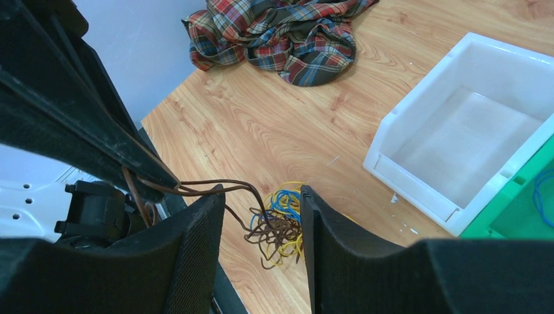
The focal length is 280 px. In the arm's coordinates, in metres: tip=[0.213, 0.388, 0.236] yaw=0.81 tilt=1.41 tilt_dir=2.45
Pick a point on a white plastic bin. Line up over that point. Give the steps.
White plastic bin: pixel (468, 127)
Going straight down, the gripper lands at: (340, 261)
Offset right in the image ≈ 0.171 m
Offset up in the image ≈ 0.142 m
Image right, in the arm's axes = (cos(yaw), sin(yaw)) = (cos(0.81), sin(0.81)) = (0.689, 0.724)
Image up, in the arm's axes = (-sin(yaw), cos(yaw)) = (-0.724, 0.689)
Move = offset right * image right + offset up * image up = 0.171 * (0.689, 0.724) + 0.142 * (-0.724, 0.689) = (0.015, 0.222) m
New position = tip + move = (0.213, 0.388) + (0.015, 0.222) = (0.228, 0.610) m
Length of the move = sqrt(0.015^2 + 0.222^2) = 0.223 m
Already lined up (within 0.02 m)? 0.223 >= 0.02, so no
